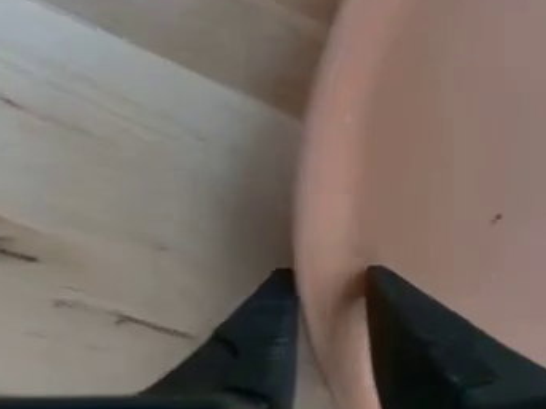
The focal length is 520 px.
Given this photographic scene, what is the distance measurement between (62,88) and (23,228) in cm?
3.2

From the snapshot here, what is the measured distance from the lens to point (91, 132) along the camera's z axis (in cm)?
10.3

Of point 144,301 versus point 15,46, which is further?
point 144,301

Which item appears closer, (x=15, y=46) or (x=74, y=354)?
(x=15, y=46)

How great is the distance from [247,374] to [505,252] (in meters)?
0.072

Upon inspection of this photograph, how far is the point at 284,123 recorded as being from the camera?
0.335 feet

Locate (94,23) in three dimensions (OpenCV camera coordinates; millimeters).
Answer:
(-32, -33, 94)

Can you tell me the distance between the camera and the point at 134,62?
3.83 inches

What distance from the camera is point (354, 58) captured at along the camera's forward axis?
0.092 meters

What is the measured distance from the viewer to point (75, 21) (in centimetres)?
9.4

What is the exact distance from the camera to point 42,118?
0.101 m

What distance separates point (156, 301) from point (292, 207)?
0.125 feet

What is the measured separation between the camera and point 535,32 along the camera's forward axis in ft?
0.305

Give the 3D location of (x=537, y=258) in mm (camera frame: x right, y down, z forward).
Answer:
(57, 12, 111)

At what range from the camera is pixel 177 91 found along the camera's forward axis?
99 mm

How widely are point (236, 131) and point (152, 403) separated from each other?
72mm

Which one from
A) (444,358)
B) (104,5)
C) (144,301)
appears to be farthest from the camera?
(144,301)

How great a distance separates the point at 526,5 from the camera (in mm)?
91

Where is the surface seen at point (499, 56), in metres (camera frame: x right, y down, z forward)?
(0.042, -0.027, 0.094)

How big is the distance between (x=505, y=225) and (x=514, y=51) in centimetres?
3.5

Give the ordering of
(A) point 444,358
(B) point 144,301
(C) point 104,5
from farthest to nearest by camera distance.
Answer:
(B) point 144,301 → (C) point 104,5 → (A) point 444,358

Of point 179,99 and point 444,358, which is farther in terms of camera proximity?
point 179,99
